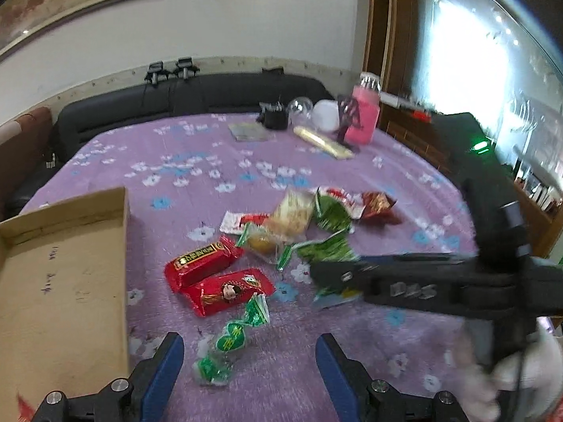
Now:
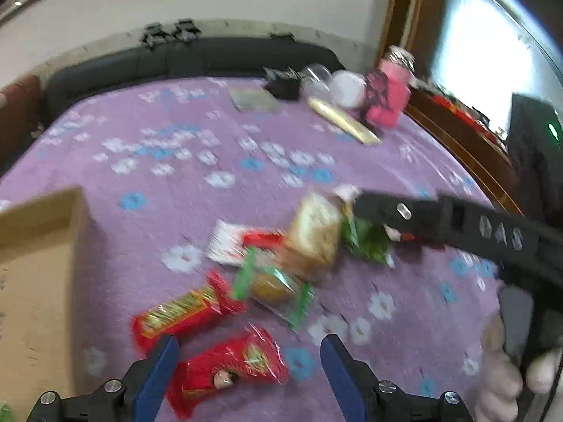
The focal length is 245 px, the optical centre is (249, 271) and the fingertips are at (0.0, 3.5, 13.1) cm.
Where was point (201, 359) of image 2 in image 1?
[215, 279]
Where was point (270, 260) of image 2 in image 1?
[261, 228]
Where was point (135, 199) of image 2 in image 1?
[162, 201]
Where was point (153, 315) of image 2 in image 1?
[183, 258]
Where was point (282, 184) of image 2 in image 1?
[270, 188]
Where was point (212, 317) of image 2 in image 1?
[222, 259]
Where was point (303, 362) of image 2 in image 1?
[287, 290]
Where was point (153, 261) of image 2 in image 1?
[179, 236]
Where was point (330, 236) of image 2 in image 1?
[303, 214]
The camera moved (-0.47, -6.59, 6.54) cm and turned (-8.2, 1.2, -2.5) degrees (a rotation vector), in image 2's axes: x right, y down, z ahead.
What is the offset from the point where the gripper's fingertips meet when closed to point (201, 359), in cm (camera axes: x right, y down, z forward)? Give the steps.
In image 1: (215, 279)
Lens distortion: small
Without the rotation = (215, 279) rotated by (8.2, -1.2, 2.5) degrees = (210, 242)
Parallax in y = 242 - 359 = -117 px
Pixels from centre = 242 - 271 = -29 px
Depth = (focal length * move down - pixels from centre * move ahead) / parallax = (245 * (-6.59) - (-29) * 6.54) / (-117) = (-1614.55 - (-189.66)) / (-117) = -1424.89 / (-117) = 12.2 cm
Right of the camera ≈ -2.5 cm
Down from the camera ≈ 4.6 cm
From the fingertips = (right, down, depth) - fingertips = (-2.5, 4.6, 12.2) - (0.0, 3.5, 13.1) = (-2.5, 1.1, -0.9) cm
Is that point where the fingertips would close? maybe
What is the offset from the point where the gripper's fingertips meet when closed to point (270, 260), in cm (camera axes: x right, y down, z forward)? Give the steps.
In image 1: (261, 228)
Lens distortion: small
Without the rotation = (261, 228) rotated by (8.2, -1.2, 2.5) degrees = (259, 191)
Parallax in y = 191 - 260 = -69 px
Pixels from centre = 191 - 271 = -80 px
Depth = (focal length * move down - pixels from centre * move ahead) / parallax = (245 * (-6.59) - (-80) * 6.54) / (-69) = (-1614.55 - (-523.2)) / (-69) = -1091.35 / (-69) = 15.8 cm
Right of the camera = (x - centre x) * depth / focal length = (270 - 249) * 15.8 / 245 = 1.4 cm
Down from the camera = (y - centre y) * depth / focal length = (260 - 271) * 15.8 / 245 = -0.7 cm
From the fingertips = (right, down, depth) - fingertips = (1.4, -0.7, 15.8) - (0.0, 3.5, 13.1) = (1.4, -4.2, 2.7) cm
Is that point where the fingertips would close? no
